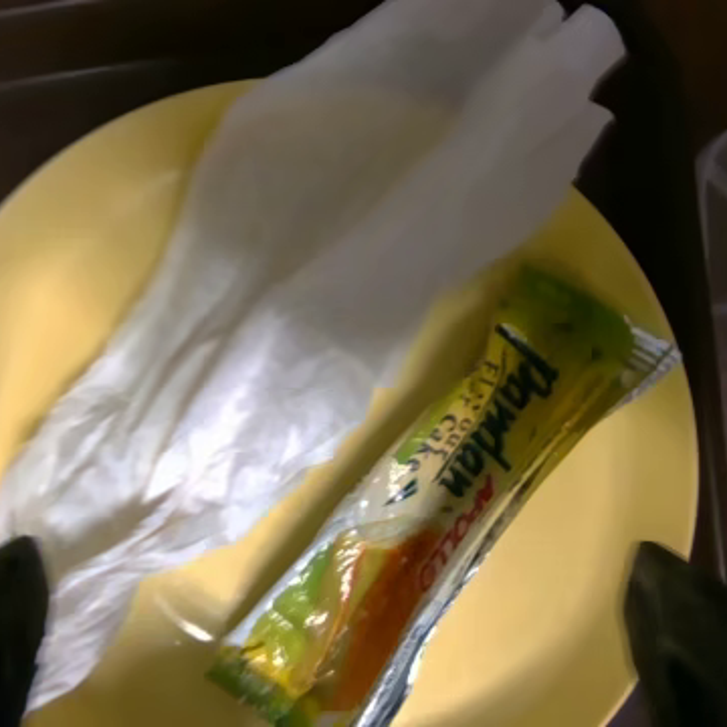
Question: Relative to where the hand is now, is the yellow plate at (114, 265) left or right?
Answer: left

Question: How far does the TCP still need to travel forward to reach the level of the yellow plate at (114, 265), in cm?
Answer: 8.8 centimeters

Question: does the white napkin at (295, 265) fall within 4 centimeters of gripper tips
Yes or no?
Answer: no

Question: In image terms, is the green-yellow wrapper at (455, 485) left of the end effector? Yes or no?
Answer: no

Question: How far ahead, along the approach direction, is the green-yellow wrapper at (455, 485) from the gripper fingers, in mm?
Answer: 59 millimeters

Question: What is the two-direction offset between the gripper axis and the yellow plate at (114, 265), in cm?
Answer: left: 5.4 centimeters; up: 2.4 centimeters

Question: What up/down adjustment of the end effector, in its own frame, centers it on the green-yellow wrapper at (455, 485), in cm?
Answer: down: 2.1 centimeters

